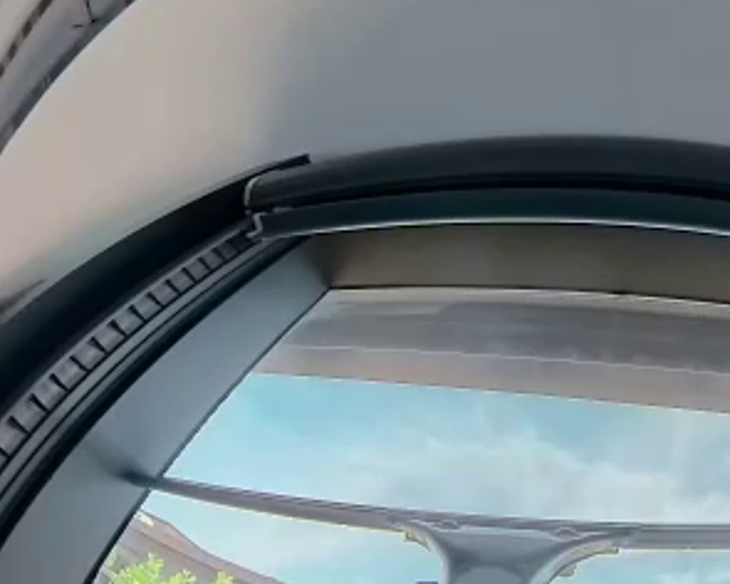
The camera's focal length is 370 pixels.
> distance camera the surface at (553,219)
Use a full sentence.
The scene depth at the surface at (553,219) is 18.9 centimetres.
> Depth estimate for the surface at (686,310), please. Use a full sentence.
The camera's distance to the surface at (686,310) comes out to 22.1 centimetres.
> is the camera less than 10 centimetres away from the surface at (609,152)
(yes/no)
no
> Depth comparison between the surface at (347,186) and the surface at (266,184): which is farther? Use a full sentence.
When the surface at (347,186) and the surface at (266,184) are compared by camera distance, the farther is the surface at (266,184).
> Could you estimate how far the surface at (412,270) is from the camera? Use a full sentence.
Seen from the camera, the surface at (412,270) lies at a depth of 31.4 centimetres.
> Is the surface at (211,278) less than 10 centimetres from the camera? (yes/no)
no
> For the log: distance between the surface at (347,186) and the surface at (412,270)? Use a full sentence.
The segment joining the surface at (347,186) and the surface at (412,270) has a length of 8.8 centimetres.
